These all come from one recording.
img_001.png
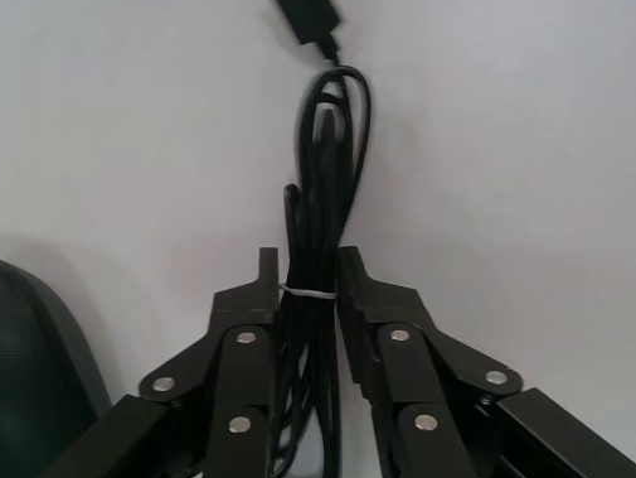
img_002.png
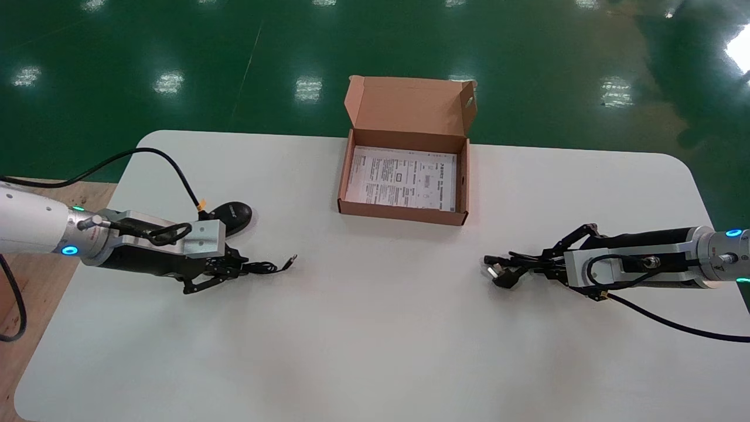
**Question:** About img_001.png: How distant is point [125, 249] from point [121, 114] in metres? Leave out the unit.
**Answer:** 0.052

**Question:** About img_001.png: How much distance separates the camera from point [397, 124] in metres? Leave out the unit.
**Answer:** 0.188

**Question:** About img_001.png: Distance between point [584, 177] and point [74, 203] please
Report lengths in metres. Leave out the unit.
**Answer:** 0.182

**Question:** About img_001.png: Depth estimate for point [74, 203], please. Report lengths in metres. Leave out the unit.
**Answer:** 0.208

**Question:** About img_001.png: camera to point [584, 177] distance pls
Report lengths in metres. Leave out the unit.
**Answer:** 0.181

